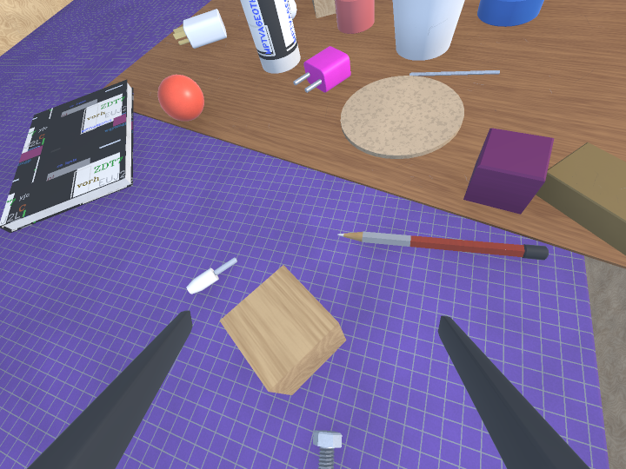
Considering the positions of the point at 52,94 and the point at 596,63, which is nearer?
the point at 596,63

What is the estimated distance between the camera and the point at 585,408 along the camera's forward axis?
0.140m

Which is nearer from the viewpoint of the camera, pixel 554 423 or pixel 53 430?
pixel 554 423

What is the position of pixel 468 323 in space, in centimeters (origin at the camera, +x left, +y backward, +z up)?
(-8.8, -16.7, -5.1)

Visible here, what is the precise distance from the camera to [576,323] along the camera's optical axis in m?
0.158

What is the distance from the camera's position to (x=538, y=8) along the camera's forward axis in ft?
0.934

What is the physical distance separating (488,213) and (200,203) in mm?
221

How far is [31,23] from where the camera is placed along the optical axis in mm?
552

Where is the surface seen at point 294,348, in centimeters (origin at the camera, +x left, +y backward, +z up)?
(0.9, -13.6, -5.3)

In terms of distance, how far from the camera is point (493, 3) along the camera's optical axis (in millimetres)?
287

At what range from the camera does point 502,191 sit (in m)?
0.182

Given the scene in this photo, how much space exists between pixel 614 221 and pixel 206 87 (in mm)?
377

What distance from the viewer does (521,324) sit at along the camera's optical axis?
0.532ft

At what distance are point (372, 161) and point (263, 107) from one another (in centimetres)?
13.8

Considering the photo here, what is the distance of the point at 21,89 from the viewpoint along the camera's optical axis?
43.6 centimetres

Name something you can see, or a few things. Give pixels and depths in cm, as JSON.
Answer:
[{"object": "cube", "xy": [283, 332], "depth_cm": 14.1}, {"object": "block", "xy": [590, 193], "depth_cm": 16.9}, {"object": "plug", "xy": [208, 277], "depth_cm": 20.3}, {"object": "coaster", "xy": [402, 116], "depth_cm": 25.2}, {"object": "pencil", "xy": [452, 244], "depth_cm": 18.4}]

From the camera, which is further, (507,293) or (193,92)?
(193,92)

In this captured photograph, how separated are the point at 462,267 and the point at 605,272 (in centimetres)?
68.0
